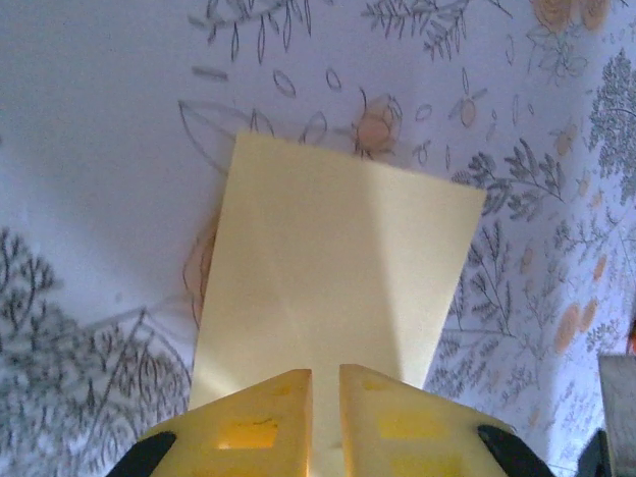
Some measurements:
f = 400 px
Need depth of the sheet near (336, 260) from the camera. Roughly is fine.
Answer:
12 cm
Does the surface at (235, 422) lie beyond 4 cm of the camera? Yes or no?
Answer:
Yes
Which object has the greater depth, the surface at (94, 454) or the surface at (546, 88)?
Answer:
The surface at (546, 88)
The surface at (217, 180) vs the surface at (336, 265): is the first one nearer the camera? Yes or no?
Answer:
Yes
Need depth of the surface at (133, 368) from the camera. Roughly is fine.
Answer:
9 cm
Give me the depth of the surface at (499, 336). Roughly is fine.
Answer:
21 cm
